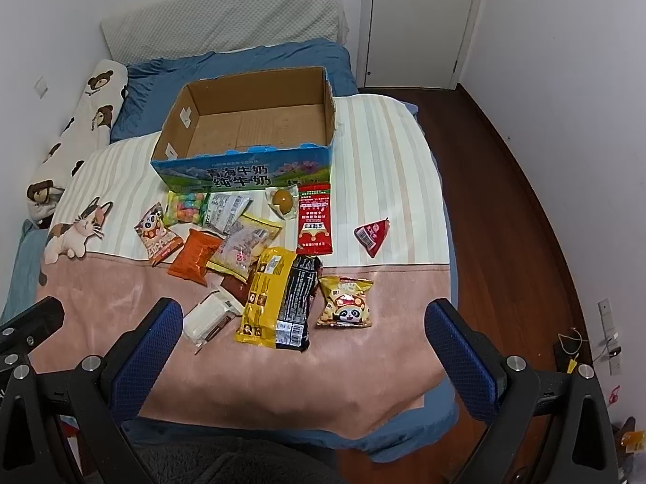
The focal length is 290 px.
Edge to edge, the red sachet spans 5.6 centimetres.
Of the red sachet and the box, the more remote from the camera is the box.
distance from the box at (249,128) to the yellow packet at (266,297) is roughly 39.1 centimetres
